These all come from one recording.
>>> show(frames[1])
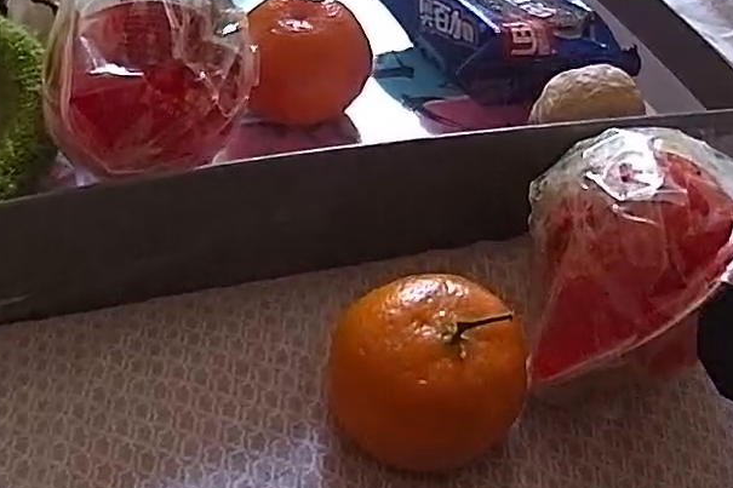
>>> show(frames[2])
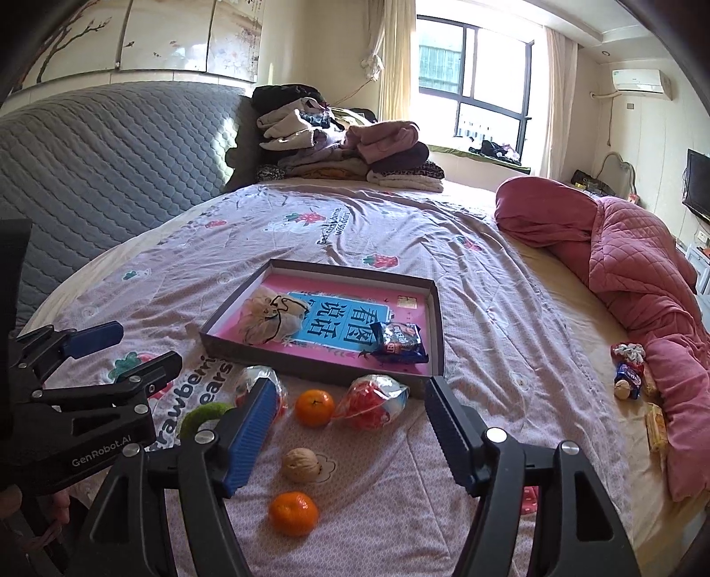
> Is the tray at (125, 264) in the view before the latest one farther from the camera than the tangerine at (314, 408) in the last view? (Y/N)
N
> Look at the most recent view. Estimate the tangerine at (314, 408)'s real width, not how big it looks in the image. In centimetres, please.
3.8
